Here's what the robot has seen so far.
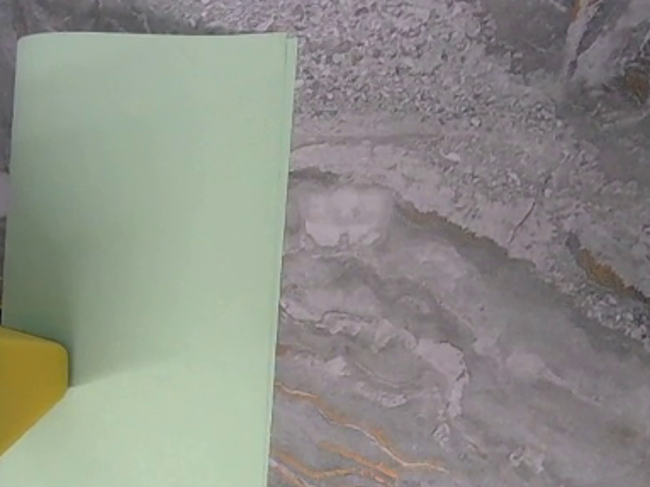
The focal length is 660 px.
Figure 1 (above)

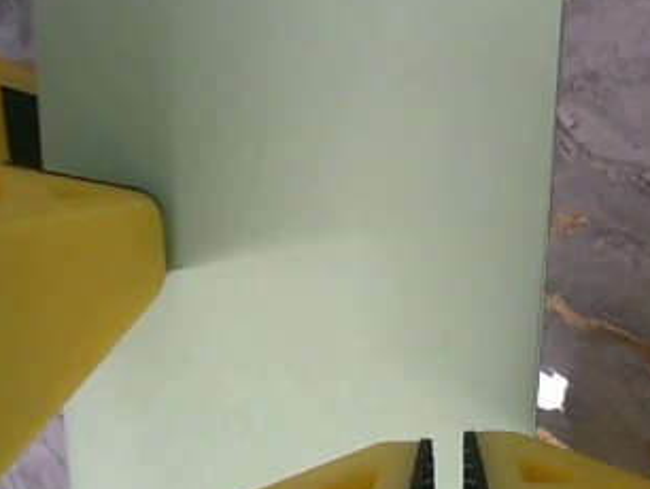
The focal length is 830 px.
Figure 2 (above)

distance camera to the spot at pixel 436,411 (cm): 11
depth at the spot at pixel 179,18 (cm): 12
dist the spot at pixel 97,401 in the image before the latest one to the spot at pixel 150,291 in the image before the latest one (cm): 4
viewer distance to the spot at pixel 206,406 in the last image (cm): 14
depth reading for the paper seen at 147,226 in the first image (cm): 20
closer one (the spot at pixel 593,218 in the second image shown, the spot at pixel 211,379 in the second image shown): spot at pixel 593,218 in the second image shown
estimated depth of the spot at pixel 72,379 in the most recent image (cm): 12
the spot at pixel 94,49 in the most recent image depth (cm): 13
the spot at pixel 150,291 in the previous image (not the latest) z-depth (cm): 20
